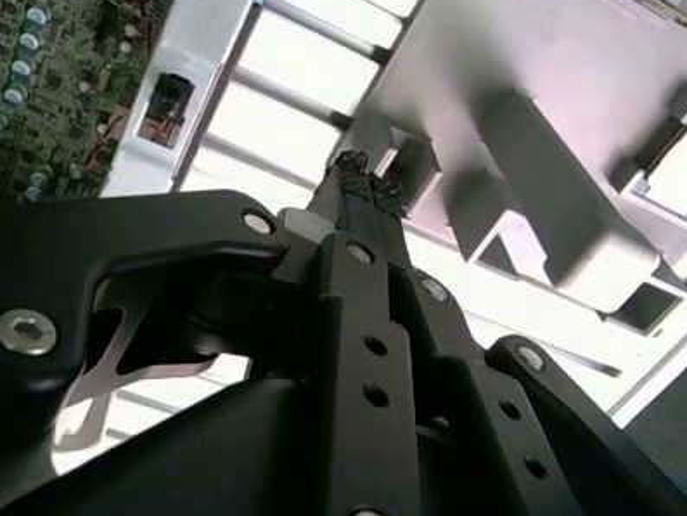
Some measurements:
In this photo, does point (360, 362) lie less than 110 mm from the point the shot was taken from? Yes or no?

Yes

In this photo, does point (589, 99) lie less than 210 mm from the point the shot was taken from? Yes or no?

No

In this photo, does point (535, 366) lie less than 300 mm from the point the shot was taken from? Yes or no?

Yes

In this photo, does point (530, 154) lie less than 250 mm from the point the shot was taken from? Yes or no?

No

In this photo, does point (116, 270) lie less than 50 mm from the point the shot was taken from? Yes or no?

No

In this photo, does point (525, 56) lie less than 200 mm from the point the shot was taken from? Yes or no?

No

